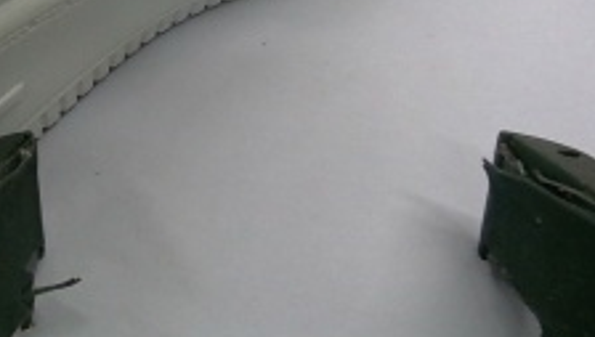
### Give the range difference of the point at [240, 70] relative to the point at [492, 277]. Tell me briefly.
Measured from the camera, the point at [240, 70] sits behind the point at [492, 277] by 0.024 metres.

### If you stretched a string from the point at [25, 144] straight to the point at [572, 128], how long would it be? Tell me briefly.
The distance from the point at [25, 144] to the point at [572, 128] is 0.109 metres.

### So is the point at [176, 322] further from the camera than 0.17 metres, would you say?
No

